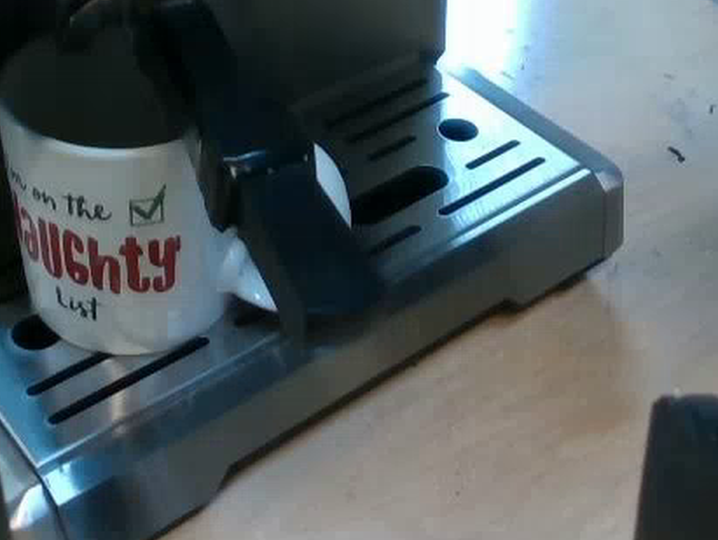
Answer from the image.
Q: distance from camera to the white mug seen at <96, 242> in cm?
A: approx. 34.1 cm
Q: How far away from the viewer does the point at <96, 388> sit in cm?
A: approx. 36.9 cm
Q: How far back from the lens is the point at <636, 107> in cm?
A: approx. 62.9 cm
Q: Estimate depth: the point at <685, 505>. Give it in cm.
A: approx. 11.0 cm
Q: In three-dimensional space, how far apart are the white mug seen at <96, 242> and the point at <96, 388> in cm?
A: approx. 5.9 cm
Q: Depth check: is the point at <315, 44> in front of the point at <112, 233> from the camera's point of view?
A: no
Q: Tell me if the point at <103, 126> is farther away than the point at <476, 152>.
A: no
